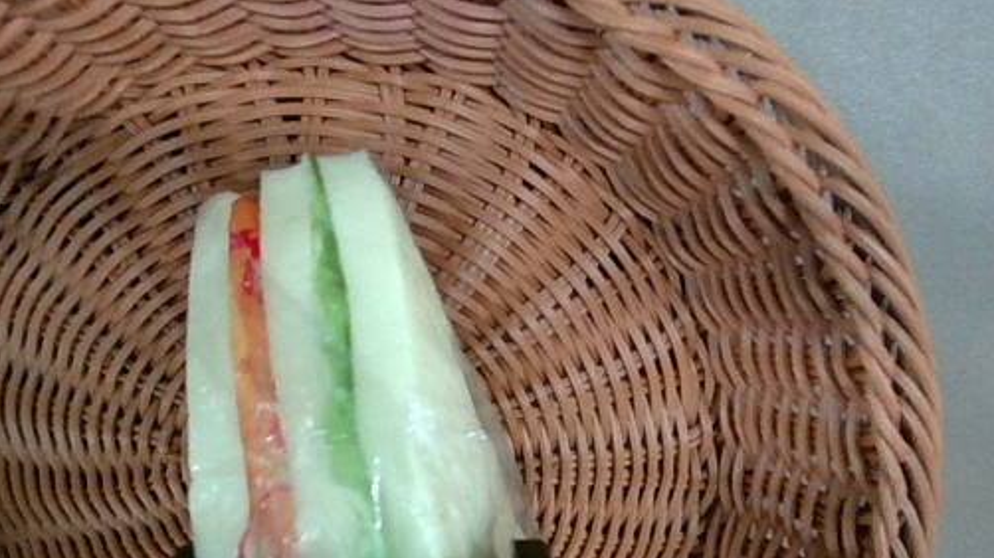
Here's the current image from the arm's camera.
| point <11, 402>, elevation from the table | 0.017 m |
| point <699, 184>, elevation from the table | 0.037 m |
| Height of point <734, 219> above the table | 0.041 m |
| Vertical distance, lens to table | 0.213 m |
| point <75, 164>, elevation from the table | 0.017 m |
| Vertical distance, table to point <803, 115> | 0.059 m |
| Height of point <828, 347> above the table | 0.048 m |
